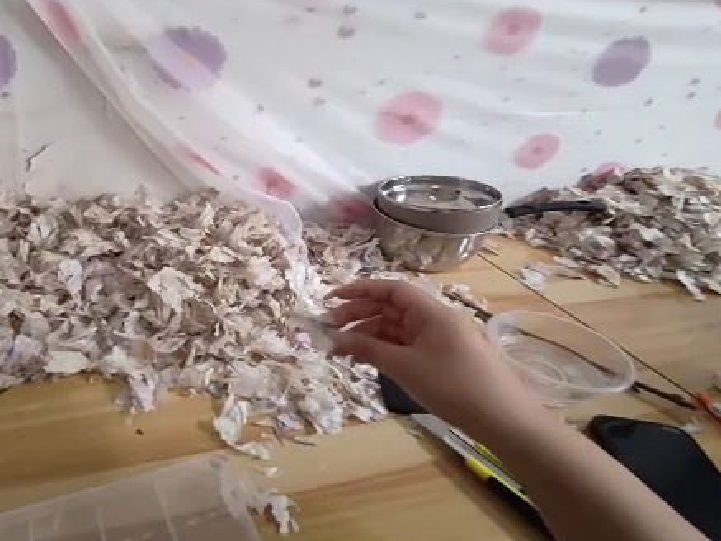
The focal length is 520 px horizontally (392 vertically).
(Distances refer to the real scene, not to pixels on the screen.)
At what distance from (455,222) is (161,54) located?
439 millimetres

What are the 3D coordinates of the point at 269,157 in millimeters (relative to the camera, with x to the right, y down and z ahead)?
(-109, -186, 631)

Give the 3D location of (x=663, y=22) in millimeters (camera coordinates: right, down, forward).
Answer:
(410, -454, 759)

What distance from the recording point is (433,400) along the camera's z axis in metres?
0.323

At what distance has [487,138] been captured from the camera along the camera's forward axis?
0.797 m

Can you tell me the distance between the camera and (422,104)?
0.676 m

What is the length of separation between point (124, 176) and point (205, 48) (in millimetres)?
226

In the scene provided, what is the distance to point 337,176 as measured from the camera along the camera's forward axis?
0.707 m

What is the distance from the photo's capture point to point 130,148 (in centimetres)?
54.3

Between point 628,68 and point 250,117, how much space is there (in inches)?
22.39

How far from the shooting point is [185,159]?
22.78 inches

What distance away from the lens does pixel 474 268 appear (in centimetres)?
82.1

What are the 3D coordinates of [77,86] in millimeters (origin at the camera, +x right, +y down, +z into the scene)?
(-288, -249, 453)

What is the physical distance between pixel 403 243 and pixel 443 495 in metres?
0.368

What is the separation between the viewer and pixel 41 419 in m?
0.421

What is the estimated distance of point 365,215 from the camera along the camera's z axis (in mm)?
770

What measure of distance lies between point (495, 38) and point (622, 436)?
1198 mm
